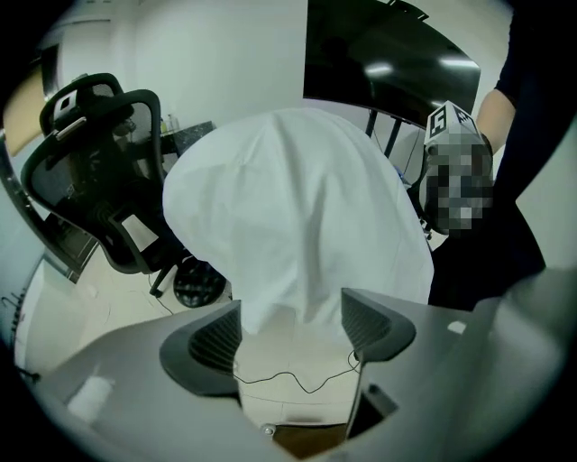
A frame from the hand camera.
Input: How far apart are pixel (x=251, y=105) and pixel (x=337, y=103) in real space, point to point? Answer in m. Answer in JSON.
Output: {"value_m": 0.718}
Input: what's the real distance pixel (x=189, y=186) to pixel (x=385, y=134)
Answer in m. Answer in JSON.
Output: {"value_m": 1.439}
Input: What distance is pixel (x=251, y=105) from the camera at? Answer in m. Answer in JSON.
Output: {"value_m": 0.911}
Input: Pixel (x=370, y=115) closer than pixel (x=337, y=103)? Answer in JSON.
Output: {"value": true}
